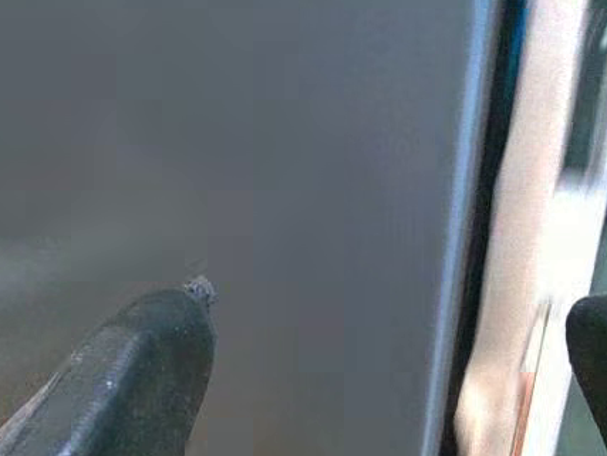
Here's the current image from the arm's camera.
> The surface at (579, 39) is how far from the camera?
31.6 centimetres
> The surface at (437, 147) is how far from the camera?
32.4 centimetres
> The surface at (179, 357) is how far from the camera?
8.3 centimetres
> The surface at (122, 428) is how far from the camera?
6.6 centimetres
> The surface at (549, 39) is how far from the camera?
31.9 centimetres
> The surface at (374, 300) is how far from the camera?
35.0 centimetres
